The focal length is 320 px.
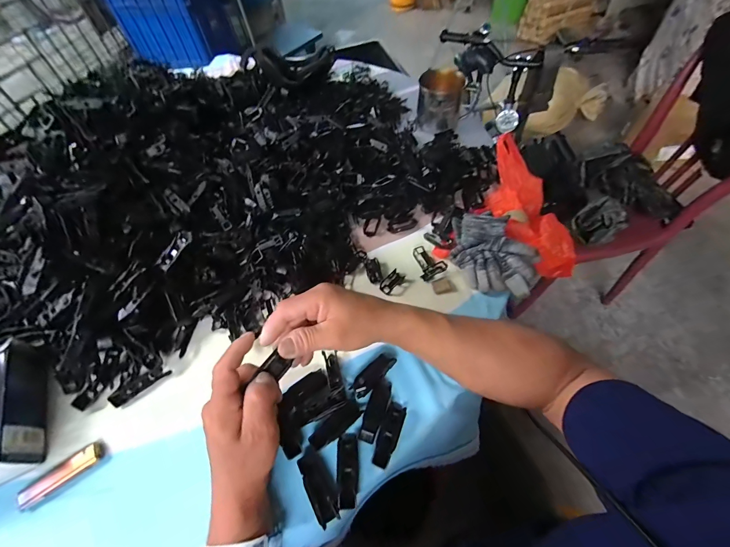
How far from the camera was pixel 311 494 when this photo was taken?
332 mm

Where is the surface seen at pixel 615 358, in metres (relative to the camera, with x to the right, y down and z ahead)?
(0.966, 0.327, 1.243)

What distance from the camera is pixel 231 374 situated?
1.005 feet

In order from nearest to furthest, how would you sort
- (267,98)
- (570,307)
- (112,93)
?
(112,93), (267,98), (570,307)

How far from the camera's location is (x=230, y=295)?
18.26 inches

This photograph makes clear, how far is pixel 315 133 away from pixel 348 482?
54.8 cm

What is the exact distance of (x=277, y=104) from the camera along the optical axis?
2.244 feet

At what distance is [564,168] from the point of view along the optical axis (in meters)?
1.036

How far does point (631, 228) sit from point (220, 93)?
123.1 centimetres

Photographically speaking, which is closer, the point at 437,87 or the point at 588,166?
the point at 437,87

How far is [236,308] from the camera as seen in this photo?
18.02 inches

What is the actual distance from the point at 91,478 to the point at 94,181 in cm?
36.5

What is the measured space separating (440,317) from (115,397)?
1.326ft

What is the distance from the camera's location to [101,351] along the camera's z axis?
417 mm

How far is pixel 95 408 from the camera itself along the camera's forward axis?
0.398 metres

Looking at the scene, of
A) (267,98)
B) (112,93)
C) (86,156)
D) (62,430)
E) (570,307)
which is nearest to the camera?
(62,430)

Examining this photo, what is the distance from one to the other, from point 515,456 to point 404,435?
0.355 m

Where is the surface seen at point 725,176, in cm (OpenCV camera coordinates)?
(93.3, -25.1, 83.5)

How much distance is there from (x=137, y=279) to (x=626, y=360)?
156.7 centimetres

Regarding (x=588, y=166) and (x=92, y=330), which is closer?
(x=92, y=330)

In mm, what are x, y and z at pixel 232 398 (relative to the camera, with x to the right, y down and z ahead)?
(-123, 116, 300)

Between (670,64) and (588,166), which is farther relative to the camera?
(670,64)

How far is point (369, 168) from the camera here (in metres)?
0.581
